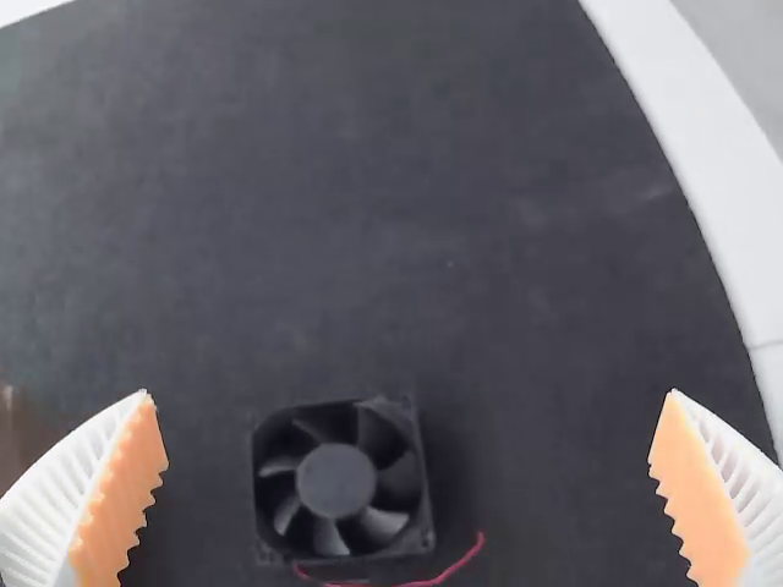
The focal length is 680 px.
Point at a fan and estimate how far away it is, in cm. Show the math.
Pixel: (340, 483)
Opposite edges: (254, 491), (424, 472)
Size in the image = √((424 - 254)² + (491 - 472)²) = 171 px
Physical size ≈ 9.0 cm
Distance from the camera = focal length × physical size / size in the image = 680 × 9.0 / 171 = 35.8 cm
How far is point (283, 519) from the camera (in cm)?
32.8
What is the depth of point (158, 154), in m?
0.51
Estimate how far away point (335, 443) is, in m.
0.35
